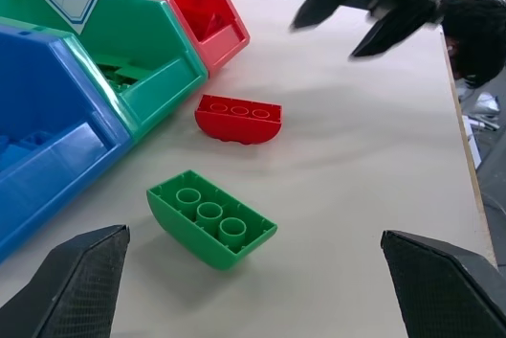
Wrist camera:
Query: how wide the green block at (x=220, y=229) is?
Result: 35 millimetres
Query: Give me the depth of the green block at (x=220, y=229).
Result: 178 millimetres
